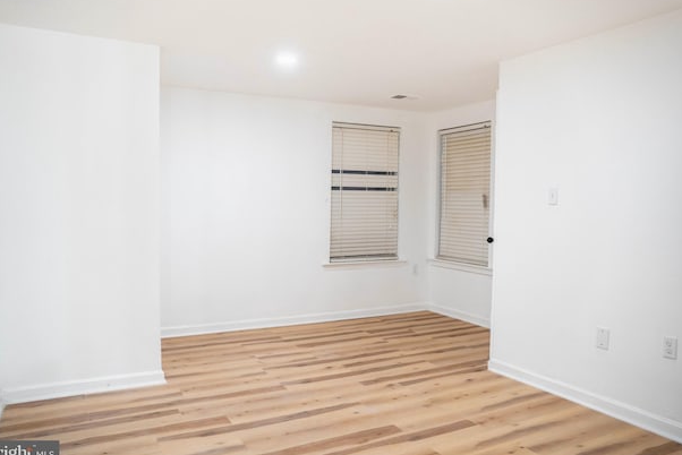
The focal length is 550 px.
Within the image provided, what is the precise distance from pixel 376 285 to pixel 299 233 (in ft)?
3.68

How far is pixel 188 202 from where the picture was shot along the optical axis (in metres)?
5.22

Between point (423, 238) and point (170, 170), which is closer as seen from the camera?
point (170, 170)

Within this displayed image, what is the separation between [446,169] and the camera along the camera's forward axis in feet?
20.7

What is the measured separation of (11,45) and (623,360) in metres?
4.16

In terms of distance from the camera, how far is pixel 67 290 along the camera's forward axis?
140 inches

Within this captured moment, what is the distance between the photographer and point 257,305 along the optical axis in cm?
557

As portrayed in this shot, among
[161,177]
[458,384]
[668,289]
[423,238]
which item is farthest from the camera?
[423,238]

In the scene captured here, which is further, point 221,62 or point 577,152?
point 221,62

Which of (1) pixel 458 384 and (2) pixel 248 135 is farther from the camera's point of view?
(2) pixel 248 135

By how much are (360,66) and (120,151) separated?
1.87 m

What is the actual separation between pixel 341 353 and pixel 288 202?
5.77 ft

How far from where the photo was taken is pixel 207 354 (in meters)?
4.59

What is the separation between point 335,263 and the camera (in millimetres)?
5952

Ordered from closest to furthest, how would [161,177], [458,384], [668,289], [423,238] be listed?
[668,289], [458,384], [161,177], [423,238]

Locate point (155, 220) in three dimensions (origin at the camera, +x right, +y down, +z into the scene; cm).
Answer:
(-127, -5, 379)

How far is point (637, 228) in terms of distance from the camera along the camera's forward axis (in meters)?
3.21

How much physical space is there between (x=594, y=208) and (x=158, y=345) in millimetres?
3049

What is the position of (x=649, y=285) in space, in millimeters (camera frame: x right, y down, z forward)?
(1777, 336, 3157)

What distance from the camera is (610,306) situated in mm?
3367

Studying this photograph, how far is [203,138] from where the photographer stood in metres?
5.25

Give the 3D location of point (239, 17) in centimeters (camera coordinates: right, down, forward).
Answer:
(-59, -122, 318)

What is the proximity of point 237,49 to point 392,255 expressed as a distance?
3.28 metres
